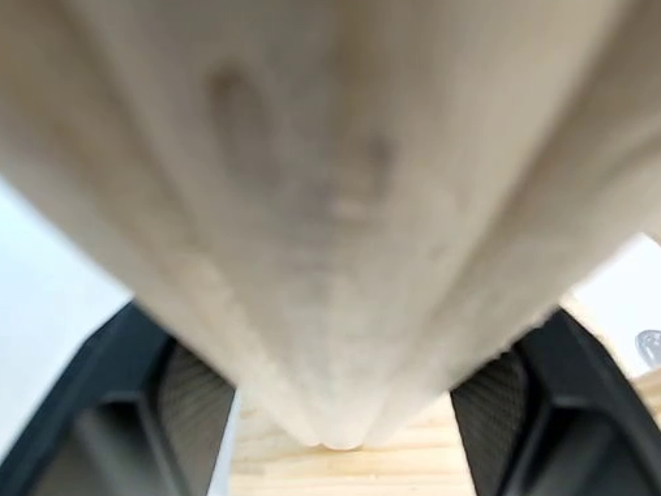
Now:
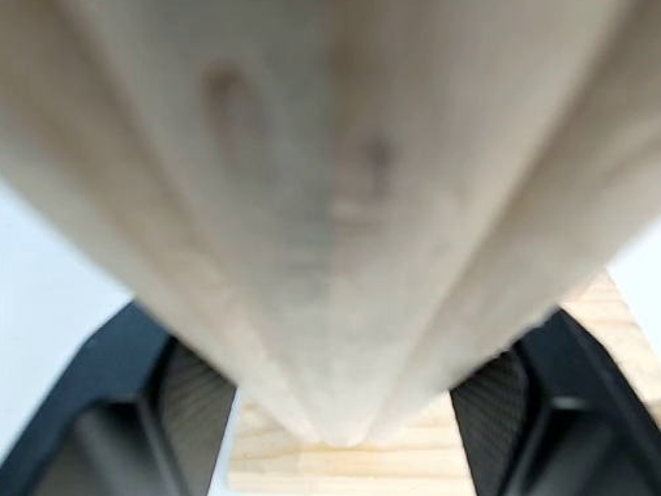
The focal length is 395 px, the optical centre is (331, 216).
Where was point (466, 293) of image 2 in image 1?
moved
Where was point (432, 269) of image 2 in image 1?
moved
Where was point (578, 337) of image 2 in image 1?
on the gripper
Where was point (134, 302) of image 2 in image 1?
on the gripper
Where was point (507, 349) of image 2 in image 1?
on the gripper
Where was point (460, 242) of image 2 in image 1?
moved
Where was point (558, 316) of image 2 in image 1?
on the gripper
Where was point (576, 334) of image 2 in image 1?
on the gripper
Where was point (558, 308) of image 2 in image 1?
on the gripper
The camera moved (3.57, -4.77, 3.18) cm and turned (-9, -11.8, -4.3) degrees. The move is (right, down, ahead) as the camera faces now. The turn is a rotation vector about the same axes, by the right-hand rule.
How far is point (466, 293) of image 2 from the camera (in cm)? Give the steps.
Match in image 1: it moved, so can't triangulate
Depth by eye ~ 5.9 cm
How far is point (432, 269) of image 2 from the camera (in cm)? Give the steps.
Match in image 1: it moved, so can't triangulate
Depth by eye ~ 5.6 cm
